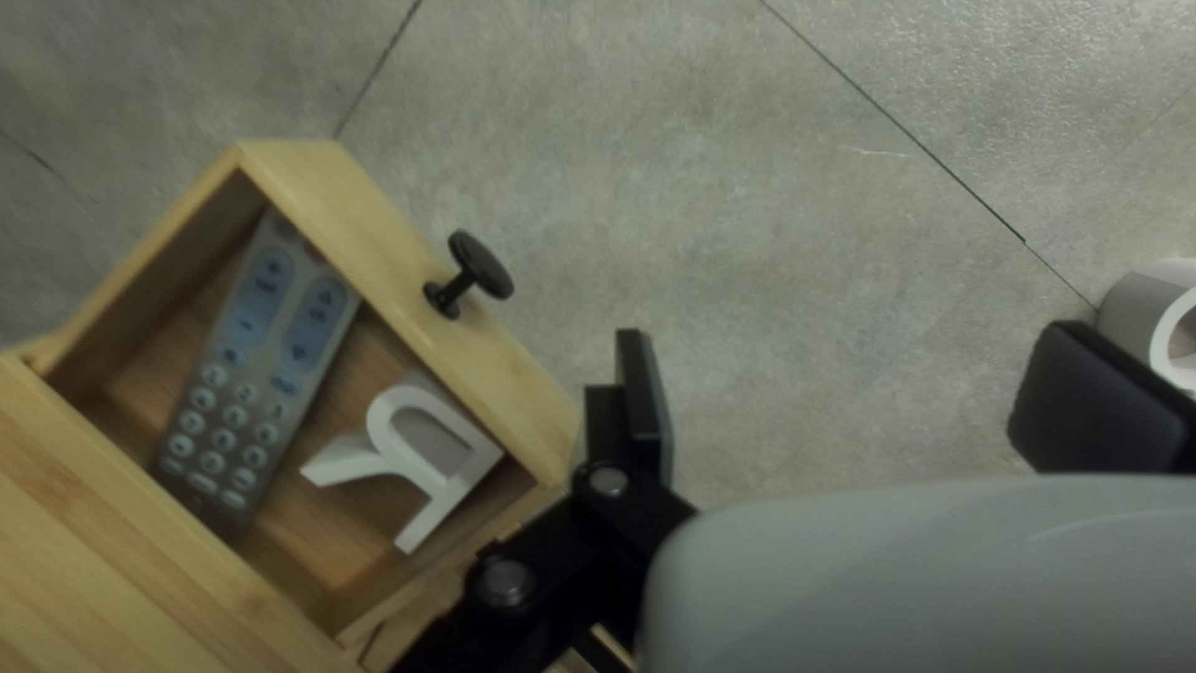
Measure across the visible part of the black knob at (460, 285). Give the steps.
Physical size ≈ 3.0 cm
Edge pixels: (437, 309), (492, 253)
Size in the image = √((492 − 437)² + (309 − 253)²) = 78 px
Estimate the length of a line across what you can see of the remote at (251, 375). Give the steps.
Physical size ≈ 4.8 cm
Edge pixels: (202, 352), (310, 403)
Size in the image = √((310 − 202)² + (403 − 352)²) = 119 px
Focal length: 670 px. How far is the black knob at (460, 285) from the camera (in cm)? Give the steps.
Depth = focal length × physical size ÷ size in the image = 670 × 3.0 ÷ 78 = 25.8 cm
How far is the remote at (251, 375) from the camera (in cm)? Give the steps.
Depth = focal length × physical size ÷ size in the image = 670 × 4.8 ÷ 119 = 27.0 cm
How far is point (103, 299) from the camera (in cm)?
23.1
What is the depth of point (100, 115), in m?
0.372
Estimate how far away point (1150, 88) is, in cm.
30.2
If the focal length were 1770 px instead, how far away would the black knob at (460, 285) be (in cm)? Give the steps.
Depth = focal length × physical size ÷ size in the image = 1770 × 3.0 ÷ 78 = 68.1 cm
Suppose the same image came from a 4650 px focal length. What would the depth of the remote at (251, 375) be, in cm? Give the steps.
Depth = focal length × physical size ÷ size in the image = 4650 × 4.8 ÷ 119 = 187.6 cm
